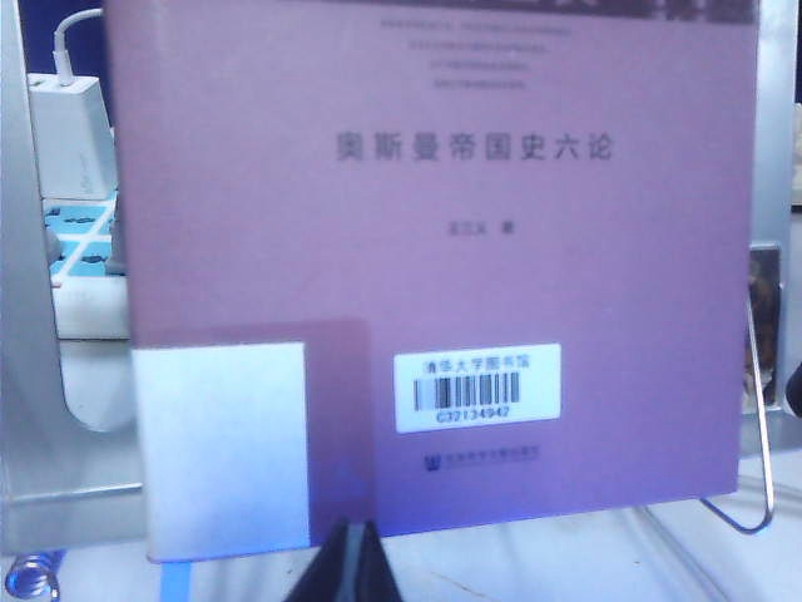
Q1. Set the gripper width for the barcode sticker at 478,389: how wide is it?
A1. 0.019 m

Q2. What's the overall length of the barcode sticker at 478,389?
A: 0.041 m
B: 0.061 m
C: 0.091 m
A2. A

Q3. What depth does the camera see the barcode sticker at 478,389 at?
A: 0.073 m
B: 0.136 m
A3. B

